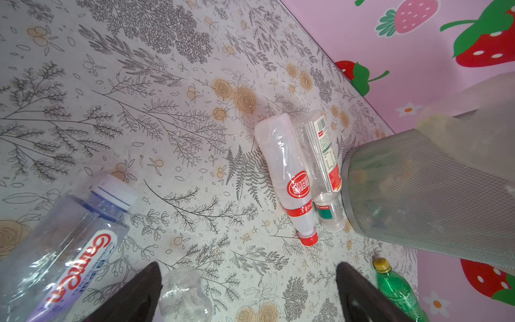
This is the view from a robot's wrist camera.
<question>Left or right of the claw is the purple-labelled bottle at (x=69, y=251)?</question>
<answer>left</answer>
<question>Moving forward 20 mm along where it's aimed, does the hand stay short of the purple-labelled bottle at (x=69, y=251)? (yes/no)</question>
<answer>yes</answer>
